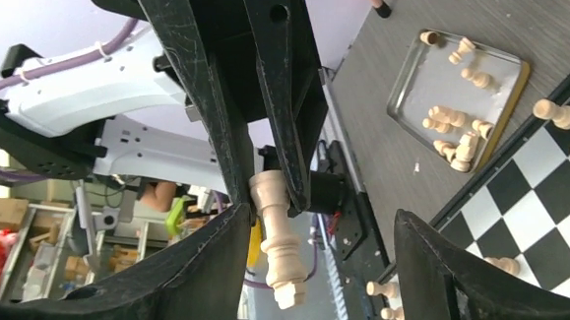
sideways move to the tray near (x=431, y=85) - right: 12.4 cm
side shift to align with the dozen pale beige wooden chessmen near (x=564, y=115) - right: 17.2 cm
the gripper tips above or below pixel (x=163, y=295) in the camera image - above
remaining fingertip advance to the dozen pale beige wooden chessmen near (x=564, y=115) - 13.9 cm
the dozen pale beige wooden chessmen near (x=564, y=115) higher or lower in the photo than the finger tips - higher
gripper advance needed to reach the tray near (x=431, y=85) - 31.3 cm
